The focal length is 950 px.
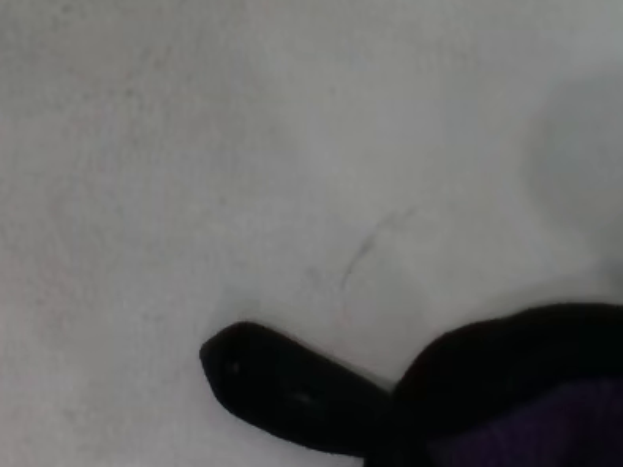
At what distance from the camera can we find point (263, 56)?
0.668ft

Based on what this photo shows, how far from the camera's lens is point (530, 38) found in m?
0.20

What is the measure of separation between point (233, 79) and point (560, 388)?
93 millimetres

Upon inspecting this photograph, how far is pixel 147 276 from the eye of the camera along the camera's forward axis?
195mm

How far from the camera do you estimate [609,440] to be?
188 millimetres

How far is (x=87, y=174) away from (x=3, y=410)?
4.9 centimetres

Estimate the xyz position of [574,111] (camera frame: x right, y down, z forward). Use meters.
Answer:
(0.056, -0.026, 0.203)

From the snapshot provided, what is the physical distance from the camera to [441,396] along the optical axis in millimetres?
190

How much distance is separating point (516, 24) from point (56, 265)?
108 millimetres

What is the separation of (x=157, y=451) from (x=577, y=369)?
8.5 centimetres

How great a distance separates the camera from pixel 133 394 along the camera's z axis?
191 millimetres

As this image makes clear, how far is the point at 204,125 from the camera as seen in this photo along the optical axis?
0.20 meters

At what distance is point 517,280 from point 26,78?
10.9 centimetres

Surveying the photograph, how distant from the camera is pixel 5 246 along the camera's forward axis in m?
0.20

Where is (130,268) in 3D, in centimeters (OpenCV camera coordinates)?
(-3.6, 0.7, 19.5)

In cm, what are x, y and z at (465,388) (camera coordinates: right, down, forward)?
(3.1, 3.1, 19.0)

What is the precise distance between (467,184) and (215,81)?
57 mm

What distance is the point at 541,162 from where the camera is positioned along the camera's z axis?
0.658 feet
